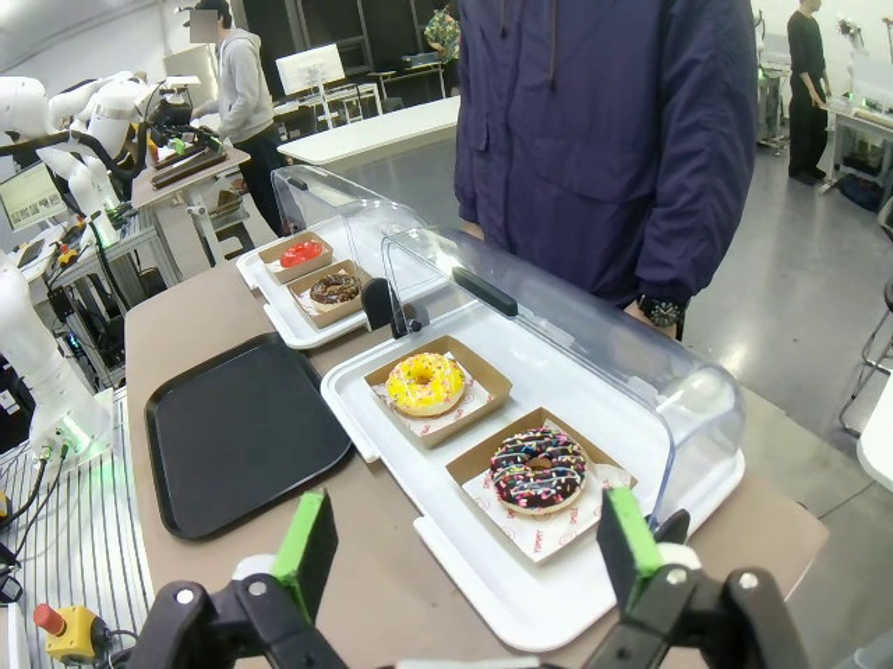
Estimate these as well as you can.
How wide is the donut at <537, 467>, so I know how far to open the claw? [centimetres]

approximately 8.9cm

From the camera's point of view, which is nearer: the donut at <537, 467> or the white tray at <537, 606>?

the white tray

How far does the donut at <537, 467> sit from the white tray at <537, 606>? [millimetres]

approximately 132mm

